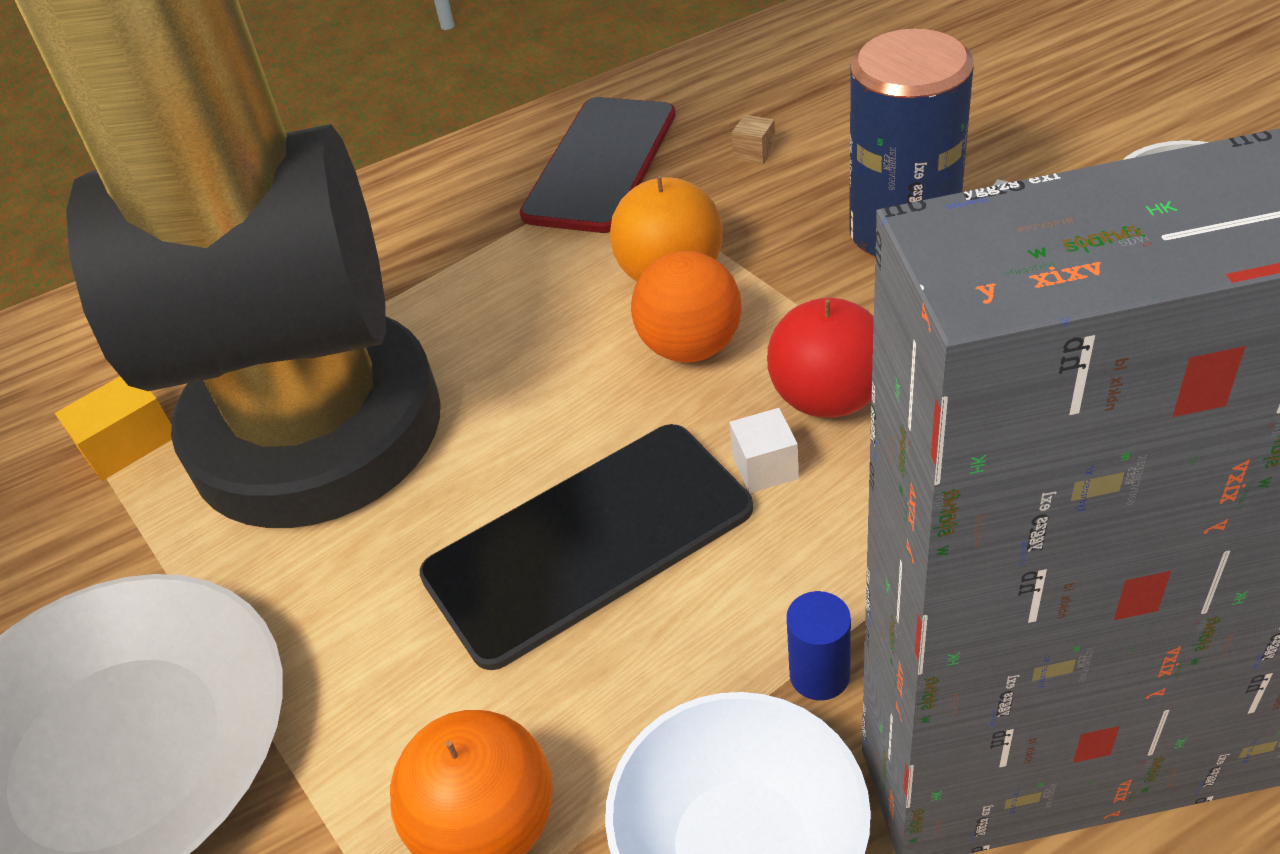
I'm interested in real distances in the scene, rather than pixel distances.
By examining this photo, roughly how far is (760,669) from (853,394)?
15.4 cm

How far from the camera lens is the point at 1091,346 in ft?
0.955

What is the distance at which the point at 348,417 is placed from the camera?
655mm

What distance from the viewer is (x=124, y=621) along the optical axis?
60.8 cm

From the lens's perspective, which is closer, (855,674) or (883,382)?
(883,382)

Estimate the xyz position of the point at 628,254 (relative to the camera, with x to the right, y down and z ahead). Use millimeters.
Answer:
(-7, -101, 717)

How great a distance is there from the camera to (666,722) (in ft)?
1.680

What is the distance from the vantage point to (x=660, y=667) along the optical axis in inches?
22.41

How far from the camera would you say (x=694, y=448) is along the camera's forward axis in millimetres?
648

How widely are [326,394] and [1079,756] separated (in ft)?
1.303

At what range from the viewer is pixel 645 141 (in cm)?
84.6

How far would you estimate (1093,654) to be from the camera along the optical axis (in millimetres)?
396

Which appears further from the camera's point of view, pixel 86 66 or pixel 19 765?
pixel 19 765

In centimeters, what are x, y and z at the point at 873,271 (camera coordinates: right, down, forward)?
(14.0, -9.4, 74.0)

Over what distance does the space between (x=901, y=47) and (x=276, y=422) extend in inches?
15.51

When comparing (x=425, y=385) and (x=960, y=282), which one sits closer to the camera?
(x=960, y=282)

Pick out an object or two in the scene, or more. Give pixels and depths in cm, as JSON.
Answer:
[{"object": "block", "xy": [115, 426], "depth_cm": 68.2}]

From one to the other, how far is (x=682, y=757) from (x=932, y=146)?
0.363 meters
